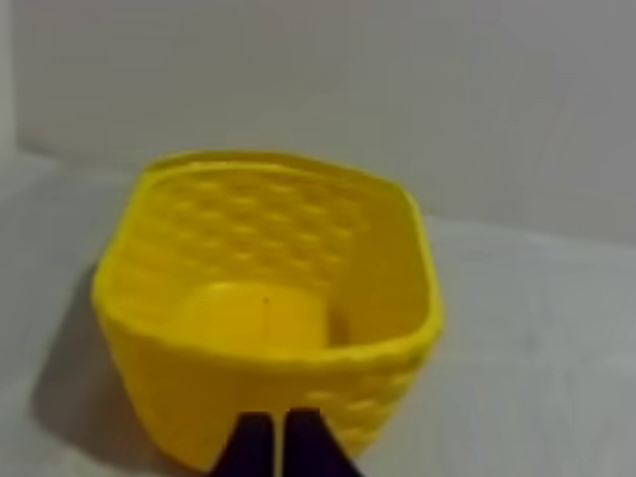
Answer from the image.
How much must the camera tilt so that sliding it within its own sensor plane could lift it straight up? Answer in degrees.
30 deg
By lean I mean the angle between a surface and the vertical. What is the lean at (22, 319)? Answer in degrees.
90 deg
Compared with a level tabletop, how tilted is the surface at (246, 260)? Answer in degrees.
79 deg
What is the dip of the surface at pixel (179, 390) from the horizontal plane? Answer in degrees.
82 deg
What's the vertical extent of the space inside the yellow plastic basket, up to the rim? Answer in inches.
4 inches
